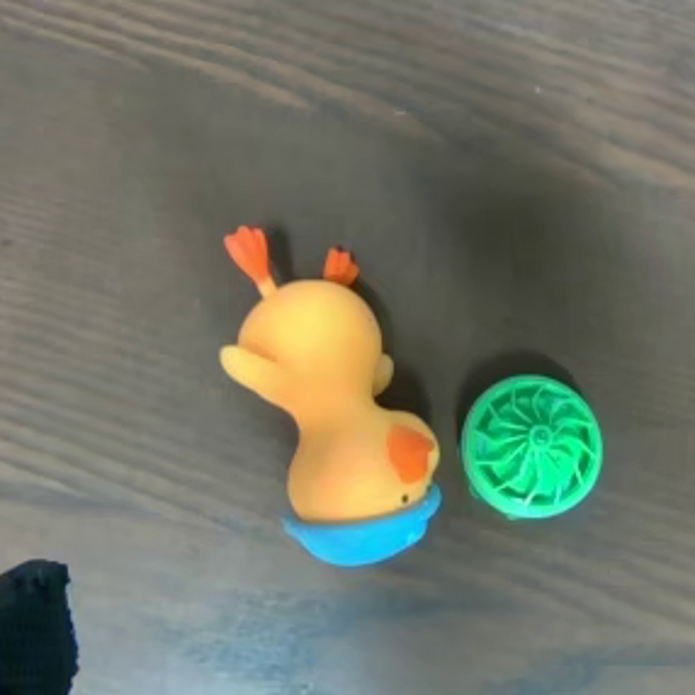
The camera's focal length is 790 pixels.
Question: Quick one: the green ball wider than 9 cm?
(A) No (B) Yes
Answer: A

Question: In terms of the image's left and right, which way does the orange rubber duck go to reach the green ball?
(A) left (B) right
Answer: B

